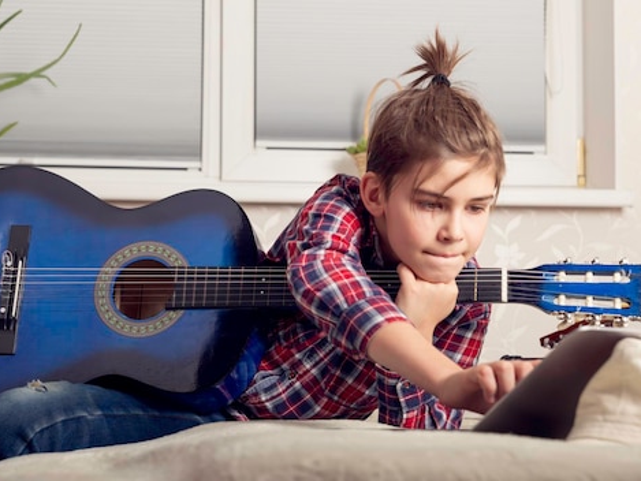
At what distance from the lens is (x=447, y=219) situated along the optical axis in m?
1.27

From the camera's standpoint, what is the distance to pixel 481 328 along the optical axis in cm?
148

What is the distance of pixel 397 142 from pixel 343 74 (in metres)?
0.97

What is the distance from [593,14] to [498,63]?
25cm

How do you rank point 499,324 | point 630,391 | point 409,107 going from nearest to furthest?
1. point 630,391
2. point 409,107
3. point 499,324

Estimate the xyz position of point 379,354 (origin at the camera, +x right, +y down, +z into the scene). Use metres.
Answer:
(0.07, 0.13, 1.08)

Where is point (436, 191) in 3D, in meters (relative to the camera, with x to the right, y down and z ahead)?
(0.15, -0.06, 1.26)

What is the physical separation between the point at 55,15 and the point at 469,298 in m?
1.29

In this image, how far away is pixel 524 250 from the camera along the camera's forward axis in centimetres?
214

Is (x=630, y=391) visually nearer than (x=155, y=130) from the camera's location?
Yes

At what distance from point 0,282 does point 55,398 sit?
0.29 meters

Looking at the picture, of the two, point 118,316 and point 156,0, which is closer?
point 118,316

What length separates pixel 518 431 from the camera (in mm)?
638

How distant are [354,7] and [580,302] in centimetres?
111

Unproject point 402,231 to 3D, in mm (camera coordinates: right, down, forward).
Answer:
(109, -12, 1291)

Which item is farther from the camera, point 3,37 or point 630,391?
point 3,37

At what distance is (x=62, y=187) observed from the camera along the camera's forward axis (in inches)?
61.3

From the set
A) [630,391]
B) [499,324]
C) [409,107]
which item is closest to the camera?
[630,391]

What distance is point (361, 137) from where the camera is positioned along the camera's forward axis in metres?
2.25

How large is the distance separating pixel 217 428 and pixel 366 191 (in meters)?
0.51

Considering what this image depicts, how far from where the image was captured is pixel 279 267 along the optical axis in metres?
1.45

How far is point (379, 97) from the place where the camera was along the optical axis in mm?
2255

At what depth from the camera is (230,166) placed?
7.20ft
